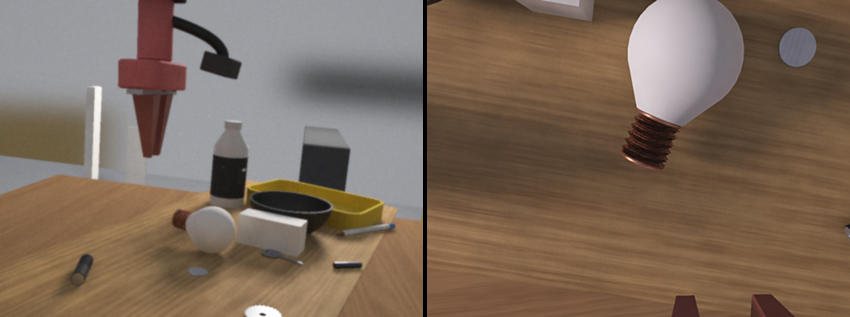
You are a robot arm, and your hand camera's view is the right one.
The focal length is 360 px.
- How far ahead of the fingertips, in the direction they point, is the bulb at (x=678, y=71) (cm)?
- 5.9 cm or so.
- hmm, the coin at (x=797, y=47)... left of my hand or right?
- Pretty sure it's right.
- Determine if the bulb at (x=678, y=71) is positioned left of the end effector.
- yep
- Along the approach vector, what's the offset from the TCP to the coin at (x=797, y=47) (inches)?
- About 4.5 in along the axis.
